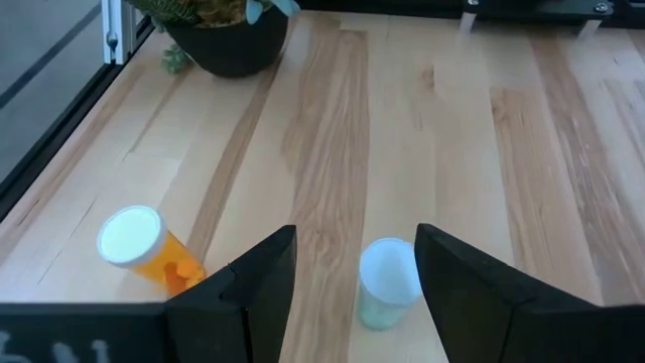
Query: Seen from the camera, does reaching the white cap at (131, 240) from its right put the hand between the green potted plant and the white cap at (131, 240)?
a) yes
b) no
Result: a
Query: If you spun the picture half a turn, which of the white cap at (131, 240) or the green potted plant would sit higher in the frame?
a) the white cap
b) the green potted plant
Result: a
Query: If a robot that mixes up left and right were told to grab the one on the left in this view, which of the green potted plant or the white cap at (131, 240) would it grab?
a) the green potted plant
b) the white cap
Result: a
Query: A curtain is lowered over the photo from its top edge. Which of the green potted plant or the white cap at (131, 240) gets covered first?
a) the white cap
b) the green potted plant
Result: b
